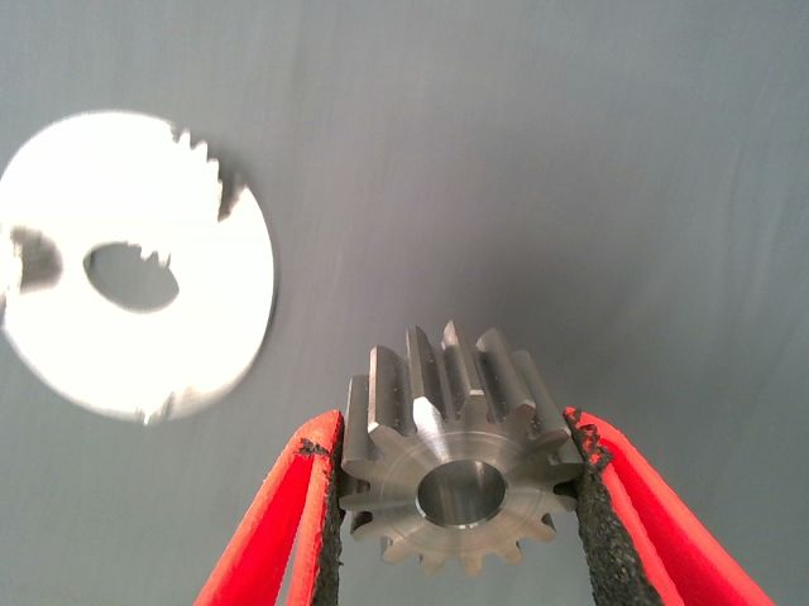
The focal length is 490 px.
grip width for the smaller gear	40 millimeters
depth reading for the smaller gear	87 millimeters
